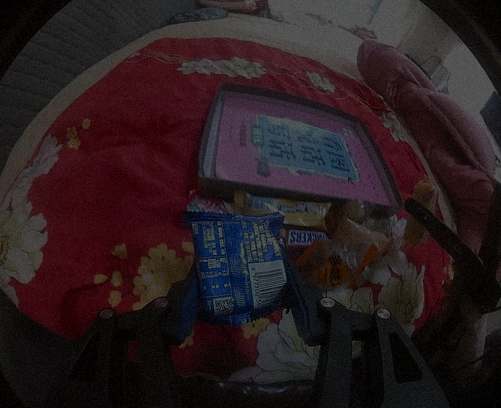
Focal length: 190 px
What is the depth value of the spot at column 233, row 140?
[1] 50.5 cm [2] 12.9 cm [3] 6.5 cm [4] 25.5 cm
4
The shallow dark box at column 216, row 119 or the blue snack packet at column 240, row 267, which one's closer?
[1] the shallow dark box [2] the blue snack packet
2
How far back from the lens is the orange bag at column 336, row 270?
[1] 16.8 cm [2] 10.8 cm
1
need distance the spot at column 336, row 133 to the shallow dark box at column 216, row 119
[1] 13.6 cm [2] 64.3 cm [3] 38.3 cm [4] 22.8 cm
4
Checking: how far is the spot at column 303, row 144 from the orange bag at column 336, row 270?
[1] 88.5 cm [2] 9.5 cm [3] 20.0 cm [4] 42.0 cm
3
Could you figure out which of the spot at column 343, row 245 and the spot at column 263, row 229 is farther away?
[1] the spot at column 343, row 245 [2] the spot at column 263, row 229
1
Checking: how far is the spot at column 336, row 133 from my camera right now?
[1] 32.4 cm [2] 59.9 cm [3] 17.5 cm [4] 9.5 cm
1
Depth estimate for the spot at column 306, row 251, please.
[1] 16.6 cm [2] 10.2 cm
1
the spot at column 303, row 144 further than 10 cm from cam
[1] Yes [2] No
1
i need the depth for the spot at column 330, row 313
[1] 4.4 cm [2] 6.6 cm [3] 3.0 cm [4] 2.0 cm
2
